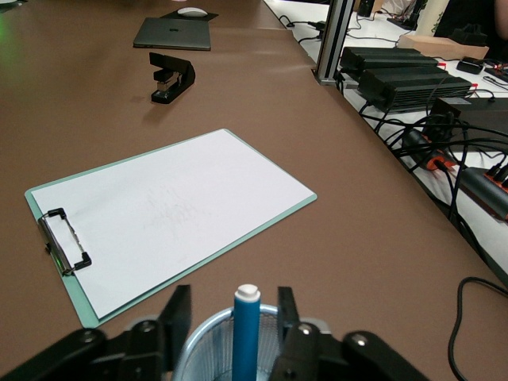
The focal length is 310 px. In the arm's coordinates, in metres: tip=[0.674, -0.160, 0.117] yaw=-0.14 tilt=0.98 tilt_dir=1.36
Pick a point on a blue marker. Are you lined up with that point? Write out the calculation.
Blue marker: pixel (248, 295)
Where the gripper would land if it went straight down: (234, 316)
Error right in the picture ≈ 0.007 m
Error up in the picture ≈ 0.008 m
Picture right, in the arm's axes = (cos(yaw), sin(yaw)) = (cos(-0.14), sin(-0.14)) = (0.990, -0.140)
Picture up, in the arm's axes = (-sin(yaw), cos(yaw)) = (0.140, 0.990)
Move = error right × picture right + error up × picture up = 0.007 × (0.990, -0.140) + 0.008 × (0.140, 0.990) = (0.008, 0.007) m
New position = tip + move = (0.674, -0.160) + (0.008, 0.007) = (0.682, -0.153) m
Length of the move = √(0.008² + 0.007²) = 0.011 m
Lined up (within 0.02 m)? 0.011 < 0.02, so yes
